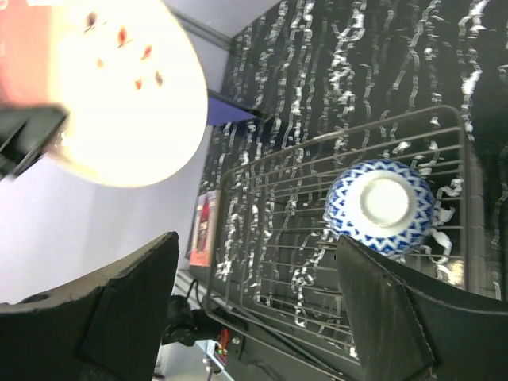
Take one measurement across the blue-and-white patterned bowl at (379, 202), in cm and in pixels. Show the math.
True span ≈ 10.5 cm
Edges: (332, 184), (431, 224)
Apparent span = √((431 − 332)² + (224 − 184)²) = 107 px
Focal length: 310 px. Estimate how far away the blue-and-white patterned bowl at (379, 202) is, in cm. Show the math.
Depth = focal length × true span / apparent span = 310 × 10.5 / 107 = 30.4 cm
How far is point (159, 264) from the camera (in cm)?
11.5
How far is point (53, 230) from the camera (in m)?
0.759
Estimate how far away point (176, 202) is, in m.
0.922
